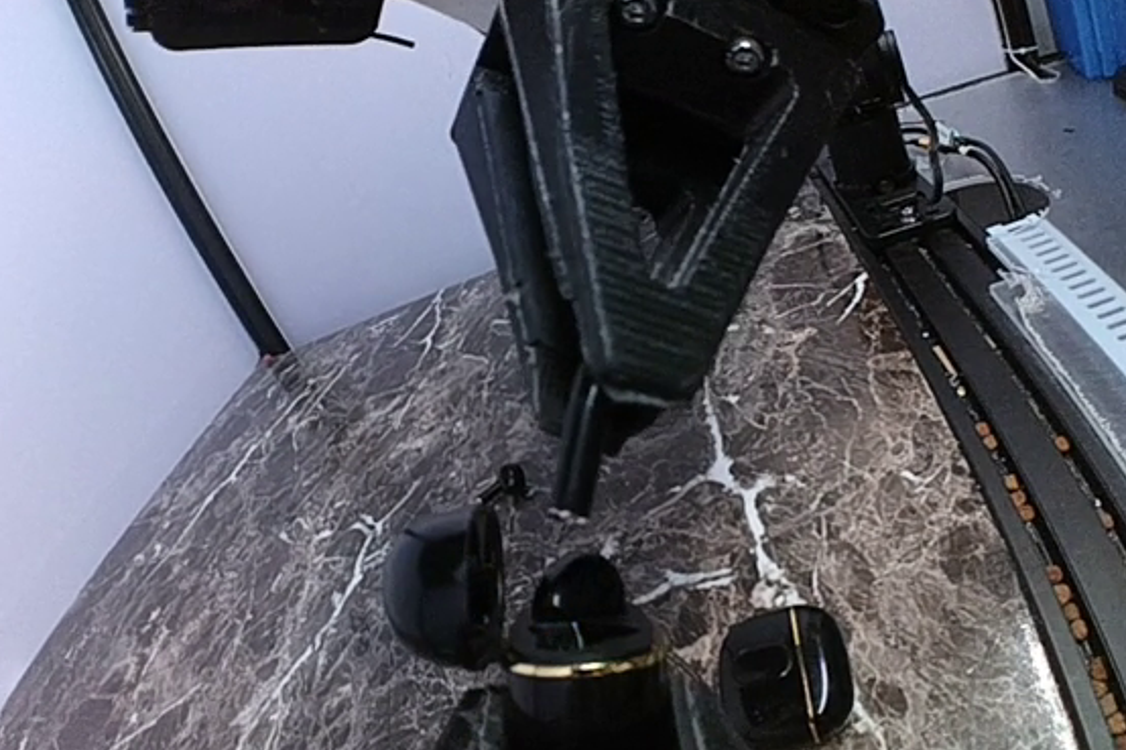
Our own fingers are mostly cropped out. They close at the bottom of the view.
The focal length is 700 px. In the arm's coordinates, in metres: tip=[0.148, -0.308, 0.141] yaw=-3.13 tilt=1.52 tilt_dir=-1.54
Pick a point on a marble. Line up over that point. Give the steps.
Marble: pixel (226, 683)
Going straight down, the gripper lands at: (590, 716)
Offset right in the picture ~ -0.280 m
Offset up in the picture ~ 0.153 m
Picture right, in the arm's axes = (cos(yaw), sin(yaw)) = (cos(-3.13), sin(-3.13)) = (-1.000, -0.012)
Picture up, in the arm's axes = (-sin(yaw), cos(yaw)) = (0.012, -1.000)
Move = offset right * picture right + offset up * picture up = -0.280 * (-1.000, -0.012) + 0.153 * (0.012, -1.000) = (0.282, -0.150) m
New position = tip + move = (0.148, -0.308) + (0.282, -0.150) = (0.430, -0.458) m
Length of the move = sqrt(0.282**2 + (-0.150)**2) = 0.319 m
Lined up before the move (within 0.02 m)? 0.319 >= 0.02, so no
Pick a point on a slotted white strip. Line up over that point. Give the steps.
Slotted white strip: pixel (1051, 263)
Going straight down, the gripper lands at: (590, 716)
Offset right in the picture ~ 0.243 m
Offset up in the picture ~ 0.265 m
Picture right, in the arm's axes = (cos(yaw), sin(yaw)) = (cos(-3.13), sin(-3.13)) = (-1.000, -0.012)
Picture up, in the arm's axes = (-sin(yaw), cos(yaw)) = (0.012, -1.000)
Move = offset right * picture right + offset up * picture up = 0.243 * (-1.000, -0.012) + 0.265 * (0.012, -1.000) = (-0.240, -0.268) m
New position = tip + move = (0.148, -0.308) + (-0.240, -0.268) = (-0.092, -0.576) m
Length of the move = sqrt((-0.240)**2 + (-0.268)**2) = 0.360 m
Lined up before the move (within 0.02 m)? 0.360 >= 0.02, so no
